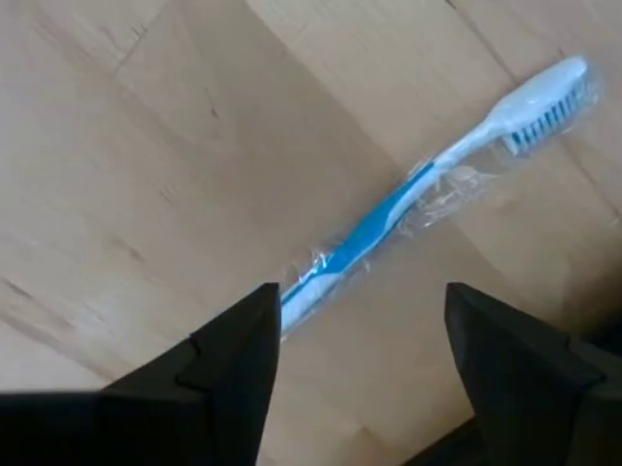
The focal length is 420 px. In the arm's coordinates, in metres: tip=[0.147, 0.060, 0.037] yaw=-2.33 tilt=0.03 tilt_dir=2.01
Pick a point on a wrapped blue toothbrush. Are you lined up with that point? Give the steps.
Wrapped blue toothbrush: pixel (415, 194)
Going straight down, the gripper lands at: (360, 235)
Gap right in the picture ≈ 0.019 m
Gap up in the picture ≈ 0.014 m
Picture right, in the arm's axes = (cos(yaw), sin(yaw)) = (cos(-2.33), sin(-2.33)) = (-0.688, -0.725)
Picture up, in the arm's axes = (-sin(yaw), cos(yaw)) = (0.725, -0.688)
Move = gap right × picture right + gap up × picture up = 0.019 × (-0.688, -0.725) + 0.014 × (0.725, -0.688) = (-0.003, -0.023) m
Target = tip + move = (0.147, 0.060) + (-0.003, -0.023) = (0.144, 0.037) m
Length of the move = √((-0.003)² + (-0.023)²) = 0.023 m
Lined up (within 0.02 m)? 0.023 ≥ 0.02, so no
